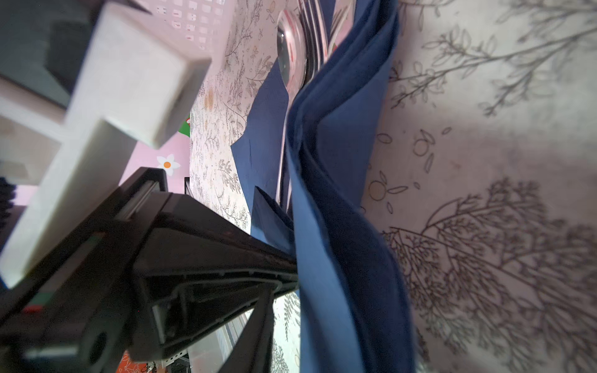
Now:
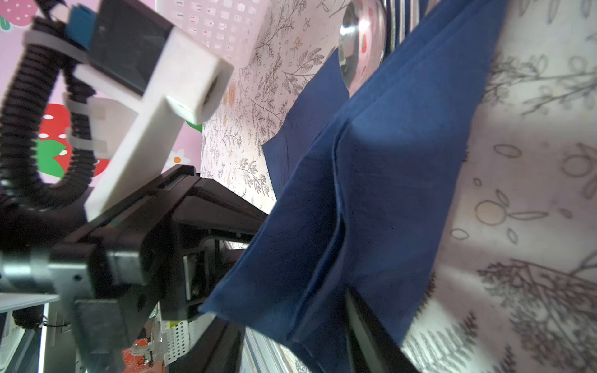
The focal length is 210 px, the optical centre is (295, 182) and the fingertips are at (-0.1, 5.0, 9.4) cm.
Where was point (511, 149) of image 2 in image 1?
[386, 137]
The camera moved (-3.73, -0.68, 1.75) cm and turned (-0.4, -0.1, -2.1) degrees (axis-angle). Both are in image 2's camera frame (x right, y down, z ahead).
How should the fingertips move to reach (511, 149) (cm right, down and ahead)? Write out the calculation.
Same point in image 1: (386, 137)
Lens distortion: small
With the camera's turn undone = (386, 137) rotated by (0.4, 0.1, 2.1) degrees = (388, 139)
Parallax in x = 388 - 511 = -123 px
Pixels from centre = 388 - 295 = 93 px
Depth = (focal length × move right - pixels from centre × move ahead) / parallax = (210 × (-3.73) - 93 × 1.75) / (-123) = (-783.3 - 162.75) / (-123) = -946.05 / (-123) = 7.7 cm
Right of the camera = (x - centre x) × depth / focal length = (511 - 295) × 7.7 / 210 = 7.9 cm
Down from the camera = (y - centre y) × depth / focal length = (149 - 182) × 7.7 / 210 = -1.2 cm
From the fingertips = (right, down, depth) - fingertips = (7.9, -1.2, 7.7) - (-0.1, 5.0, 9.4) = (8.0, -6.2, -1.7) cm
Would the fingertips close on that exact spot? no
